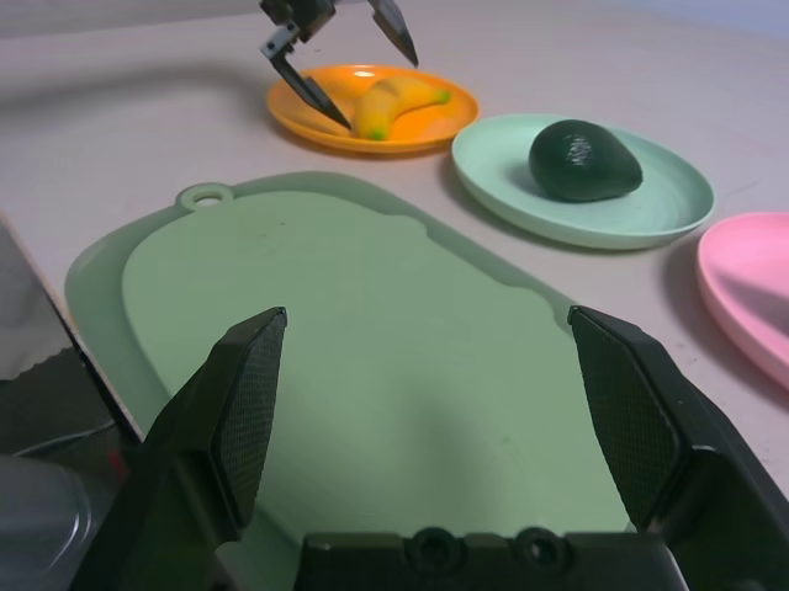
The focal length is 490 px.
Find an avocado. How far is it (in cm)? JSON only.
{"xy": [580, 163], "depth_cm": 31.5}
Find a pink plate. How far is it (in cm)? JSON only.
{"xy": [744, 251], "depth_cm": 31.0}
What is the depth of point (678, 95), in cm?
54.3
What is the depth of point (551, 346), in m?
0.246
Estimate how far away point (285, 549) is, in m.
0.165
